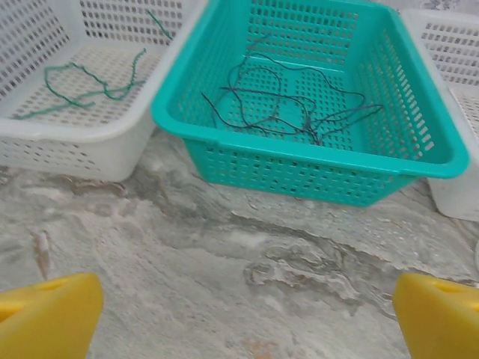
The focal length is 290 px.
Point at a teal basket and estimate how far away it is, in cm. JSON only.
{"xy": [299, 152], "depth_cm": 22.0}
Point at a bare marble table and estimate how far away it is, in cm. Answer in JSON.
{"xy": [224, 247], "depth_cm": 27.9}
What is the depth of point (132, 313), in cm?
23.6
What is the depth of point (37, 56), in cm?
41.8
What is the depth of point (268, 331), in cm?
23.6
